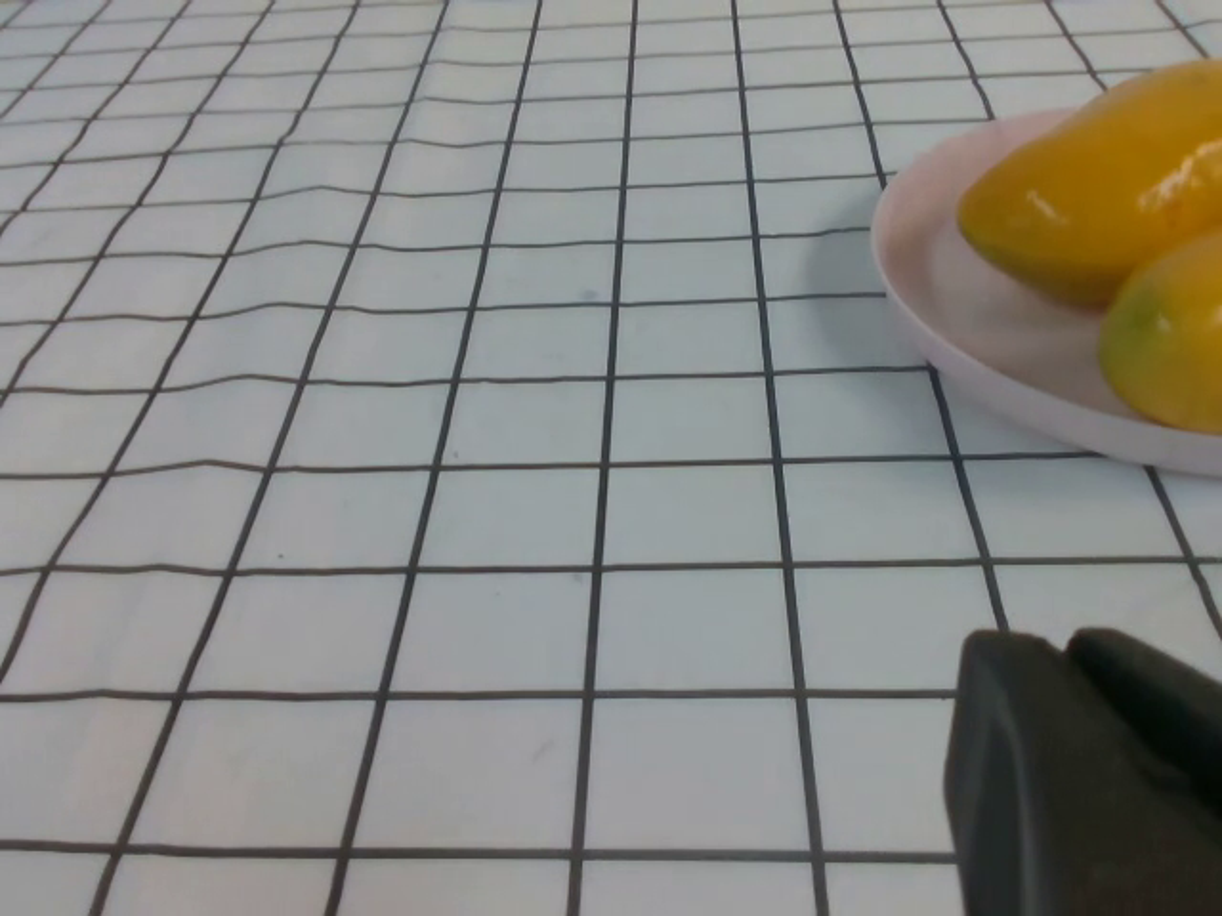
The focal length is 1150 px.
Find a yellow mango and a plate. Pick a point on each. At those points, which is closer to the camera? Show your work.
Yellow mango: at (1159, 342), depth ≈ 27.0 cm
Plate: at (1003, 342), depth ≈ 34.6 cm
Comparison: 27.0 < 34.6
Answer: yellow mango
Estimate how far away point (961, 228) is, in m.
0.348
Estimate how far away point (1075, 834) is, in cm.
7.3
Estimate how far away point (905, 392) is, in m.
0.337
